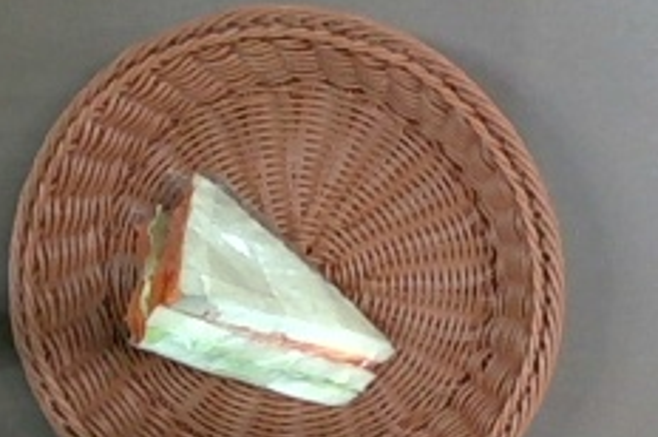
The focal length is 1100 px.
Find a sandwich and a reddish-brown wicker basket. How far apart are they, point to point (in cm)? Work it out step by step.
Sandwich: pixel (228, 299), depth ≈ 51.7 cm
Reddish-brown wicker basket: pixel (324, 114), depth ≈ 60.2 cm
Gap in the image plane ≈ 10.3 cm
Depth gap = 60.2 − 51.7 = 8.5 cm
Straight-line distance = √(gap in the image plane² + depth gap²) = √(10.3² + 8.5²) = 13.4 cm
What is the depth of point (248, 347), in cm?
53.5
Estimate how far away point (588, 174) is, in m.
0.623
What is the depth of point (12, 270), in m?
0.575
